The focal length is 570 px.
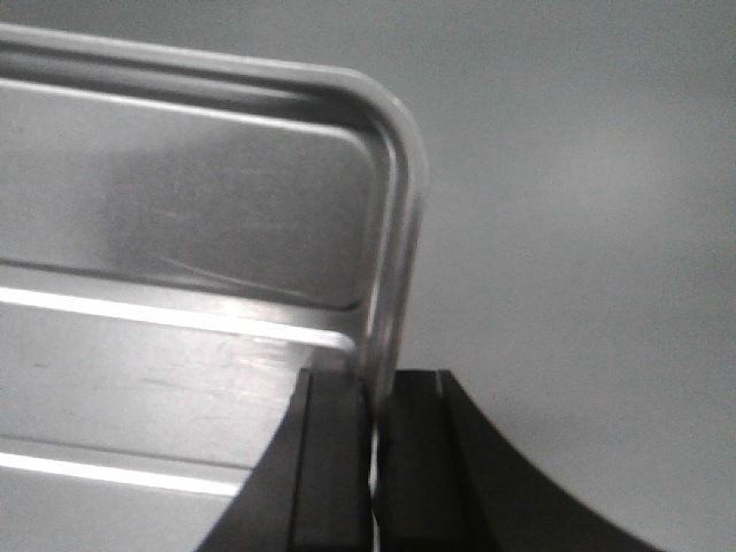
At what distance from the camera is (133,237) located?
130 millimetres

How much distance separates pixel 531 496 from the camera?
0.073m

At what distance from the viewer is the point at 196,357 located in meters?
0.139

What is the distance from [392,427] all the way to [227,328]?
2.20 inches

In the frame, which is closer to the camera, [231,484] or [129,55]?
[129,55]

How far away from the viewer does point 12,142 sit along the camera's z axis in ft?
0.401

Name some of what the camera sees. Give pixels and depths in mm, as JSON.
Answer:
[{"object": "tray", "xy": [174, 196], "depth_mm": 130}]

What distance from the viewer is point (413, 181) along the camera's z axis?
0.115 meters

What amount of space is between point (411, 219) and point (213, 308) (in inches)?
2.09

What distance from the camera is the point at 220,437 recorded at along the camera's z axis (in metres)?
0.142

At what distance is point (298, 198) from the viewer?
12.6 cm

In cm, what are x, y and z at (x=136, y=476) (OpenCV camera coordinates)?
(-5.9, 5.6, 14.4)

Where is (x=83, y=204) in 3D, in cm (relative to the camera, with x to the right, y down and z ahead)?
(-6.4, -1.2, 12.8)

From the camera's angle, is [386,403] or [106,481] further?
[106,481]

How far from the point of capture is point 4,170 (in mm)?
134

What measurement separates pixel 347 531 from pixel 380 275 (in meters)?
0.062

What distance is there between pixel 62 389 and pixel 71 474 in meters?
0.023

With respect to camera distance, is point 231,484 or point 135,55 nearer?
point 135,55
